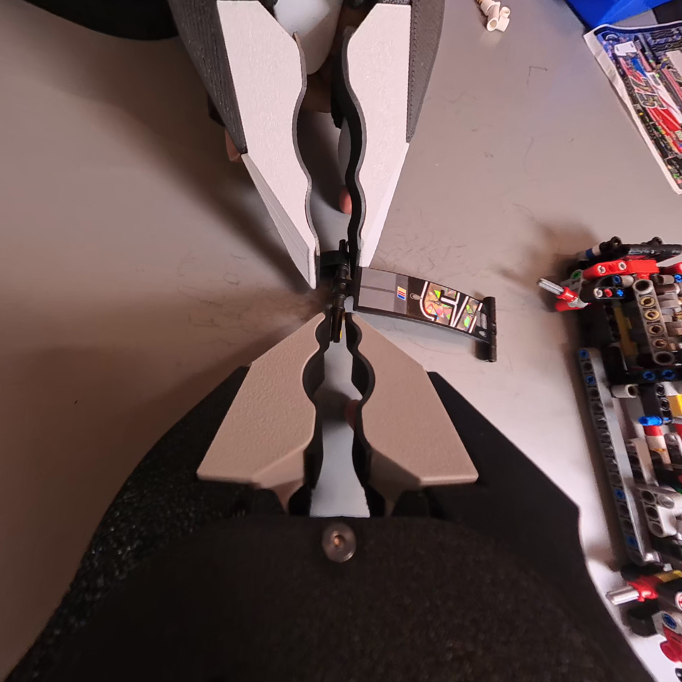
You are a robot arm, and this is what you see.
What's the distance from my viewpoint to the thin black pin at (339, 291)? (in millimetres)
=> Around 145 mm.
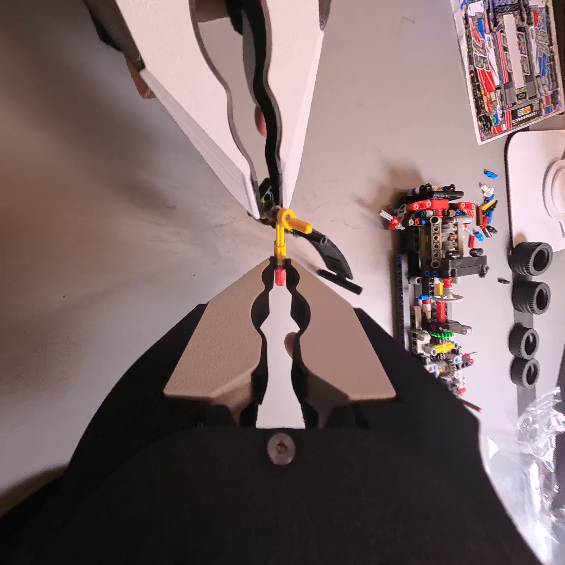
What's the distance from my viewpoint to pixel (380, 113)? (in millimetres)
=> Around 231 mm.
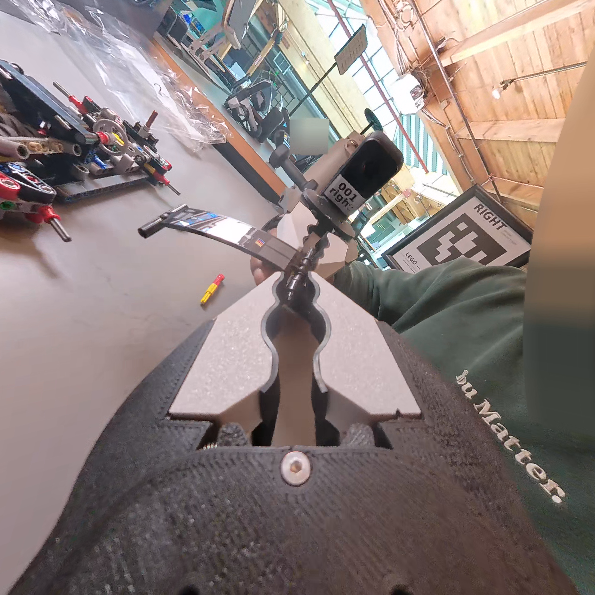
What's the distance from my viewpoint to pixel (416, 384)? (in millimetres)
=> Around 72 mm.
